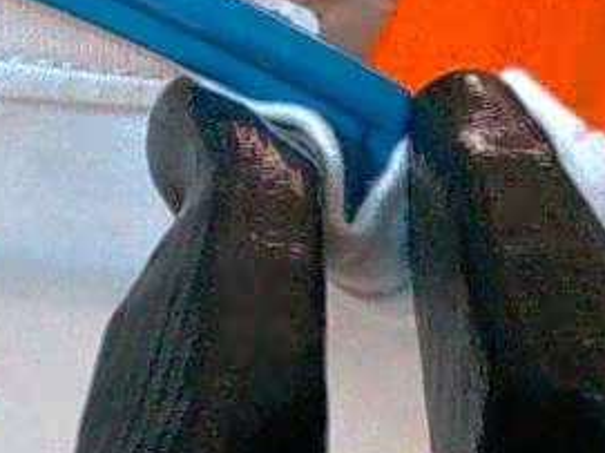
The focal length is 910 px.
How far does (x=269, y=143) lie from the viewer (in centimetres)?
8.7

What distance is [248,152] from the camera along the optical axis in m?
0.085

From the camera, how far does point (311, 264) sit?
0.242ft

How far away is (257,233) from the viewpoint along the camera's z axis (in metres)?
0.075

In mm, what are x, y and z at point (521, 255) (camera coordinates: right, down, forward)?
(16, 2, 68)

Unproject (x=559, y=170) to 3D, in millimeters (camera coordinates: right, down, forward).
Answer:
(23, -5, 82)

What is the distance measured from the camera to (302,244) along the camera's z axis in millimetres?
75

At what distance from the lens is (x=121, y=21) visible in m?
0.085

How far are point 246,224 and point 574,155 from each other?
0.114 feet

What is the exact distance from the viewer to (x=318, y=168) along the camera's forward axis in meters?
0.090

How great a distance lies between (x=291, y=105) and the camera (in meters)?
0.088

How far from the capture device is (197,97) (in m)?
0.089

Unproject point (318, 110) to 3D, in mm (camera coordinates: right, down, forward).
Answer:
(1, -12, 89)
